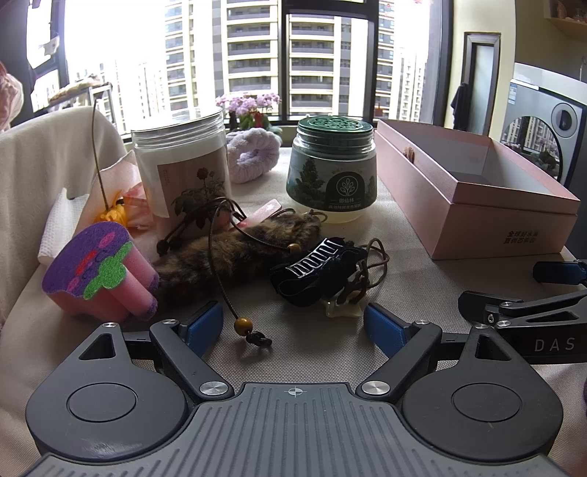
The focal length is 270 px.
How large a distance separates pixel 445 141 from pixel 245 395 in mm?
381

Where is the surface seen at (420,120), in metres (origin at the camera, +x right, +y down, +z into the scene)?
(1.096, -1.071, 2.065)

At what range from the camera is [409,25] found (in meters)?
1.529

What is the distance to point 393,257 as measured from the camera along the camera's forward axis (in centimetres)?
20.2

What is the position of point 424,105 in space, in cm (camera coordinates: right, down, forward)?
(111.0, -118.7, 198.0)

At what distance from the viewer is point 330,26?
1.558 m

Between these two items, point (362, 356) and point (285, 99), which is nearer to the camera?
point (362, 356)

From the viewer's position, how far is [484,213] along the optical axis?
0.169m

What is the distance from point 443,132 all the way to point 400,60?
2.032 m

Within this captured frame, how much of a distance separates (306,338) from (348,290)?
0.038 m

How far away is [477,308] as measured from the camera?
130 mm

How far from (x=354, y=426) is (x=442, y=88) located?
2505 millimetres

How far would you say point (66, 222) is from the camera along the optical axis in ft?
0.703

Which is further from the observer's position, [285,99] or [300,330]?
[285,99]

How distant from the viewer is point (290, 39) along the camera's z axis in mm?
1611

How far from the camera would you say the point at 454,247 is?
18.8cm

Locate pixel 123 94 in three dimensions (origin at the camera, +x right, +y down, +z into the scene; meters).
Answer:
(-1.407, -1.205, 1.666)

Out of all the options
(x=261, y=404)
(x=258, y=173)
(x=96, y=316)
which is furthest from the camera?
(x=258, y=173)

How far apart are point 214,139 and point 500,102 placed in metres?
1.933

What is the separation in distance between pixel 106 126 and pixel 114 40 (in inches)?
85.65

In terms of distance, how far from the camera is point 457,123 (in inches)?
68.39

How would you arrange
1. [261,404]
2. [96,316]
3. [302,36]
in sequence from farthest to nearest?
[302,36] → [96,316] → [261,404]
